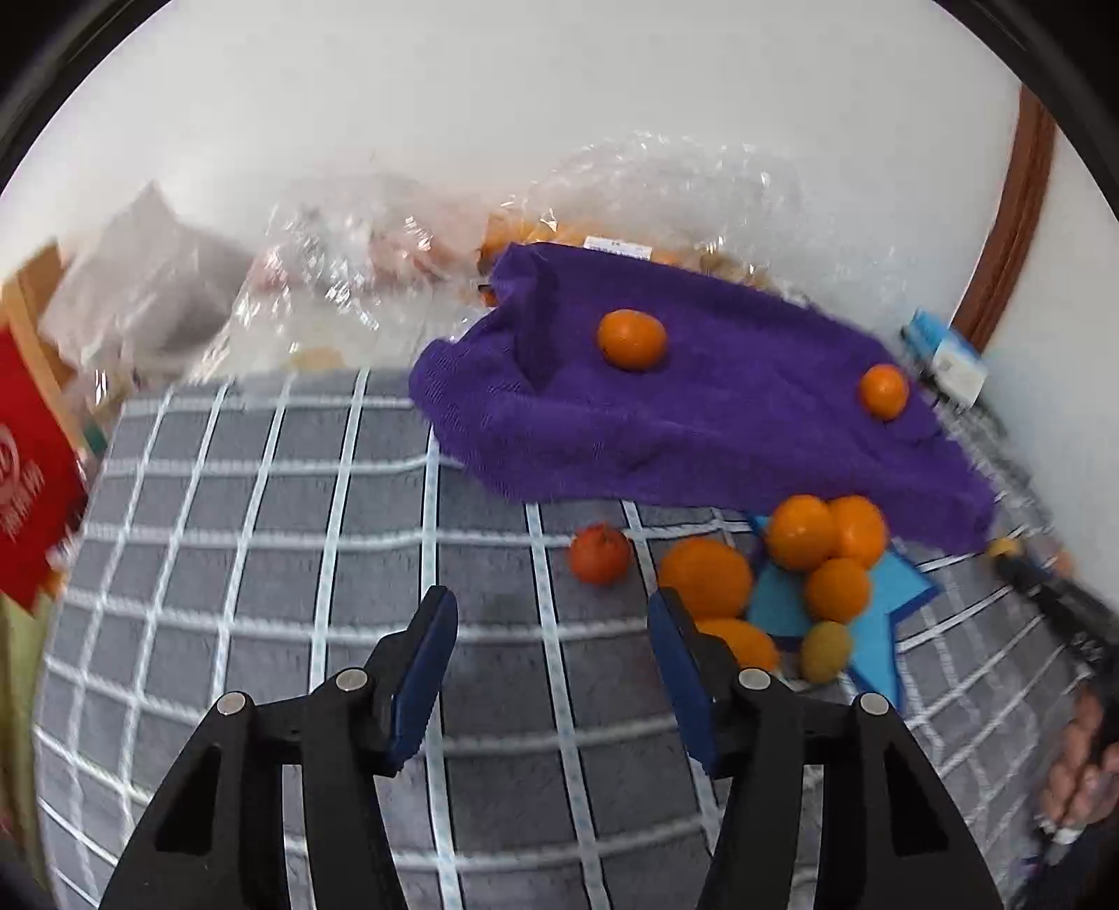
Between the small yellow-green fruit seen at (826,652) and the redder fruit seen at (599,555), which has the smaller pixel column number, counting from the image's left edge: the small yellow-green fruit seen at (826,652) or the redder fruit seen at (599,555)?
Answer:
The redder fruit
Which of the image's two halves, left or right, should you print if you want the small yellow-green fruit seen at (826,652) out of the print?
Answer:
Left
